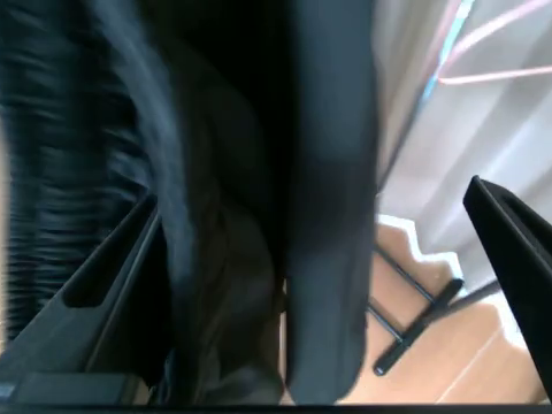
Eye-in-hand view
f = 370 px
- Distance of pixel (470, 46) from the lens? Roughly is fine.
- roughly 25 inches
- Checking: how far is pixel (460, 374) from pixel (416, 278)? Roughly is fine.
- roughly 12 inches
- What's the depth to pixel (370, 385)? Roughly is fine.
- roughly 43 inches
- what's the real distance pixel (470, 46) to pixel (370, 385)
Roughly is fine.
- roughly 37 inches
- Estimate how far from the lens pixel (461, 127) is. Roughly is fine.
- roughly 32 inches
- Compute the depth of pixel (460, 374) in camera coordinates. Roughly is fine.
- roughly 42 inches
